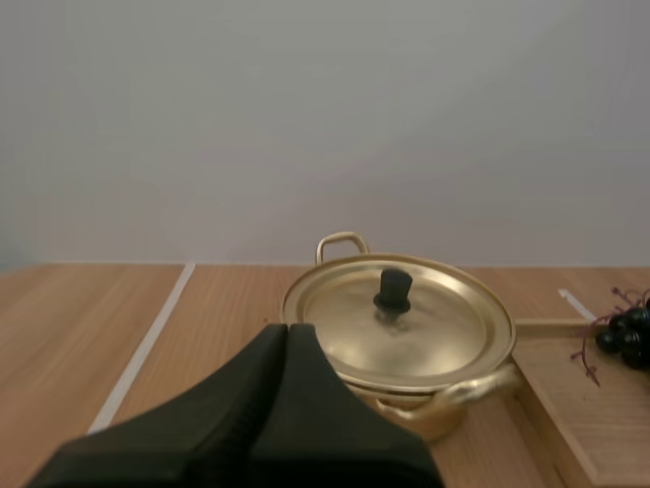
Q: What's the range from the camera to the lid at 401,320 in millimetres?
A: Roughly 354 millimetres
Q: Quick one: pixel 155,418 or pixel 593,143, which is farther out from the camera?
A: Pixel 593,143
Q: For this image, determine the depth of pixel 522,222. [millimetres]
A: Roughly 573 millimetres
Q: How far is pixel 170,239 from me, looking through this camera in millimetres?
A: Roughly 581 millimetres
